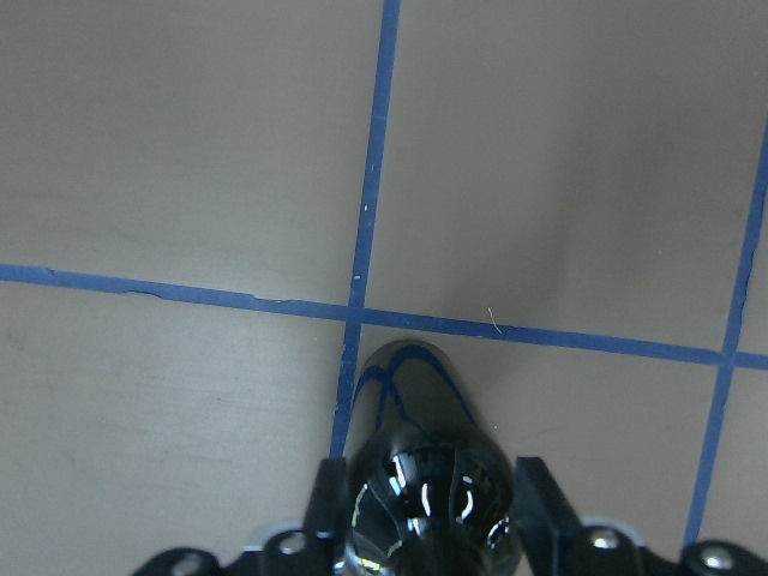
Counting only the direction the gripper points, the bottle is ahead of the jaw tips by 2.5 centimeters.
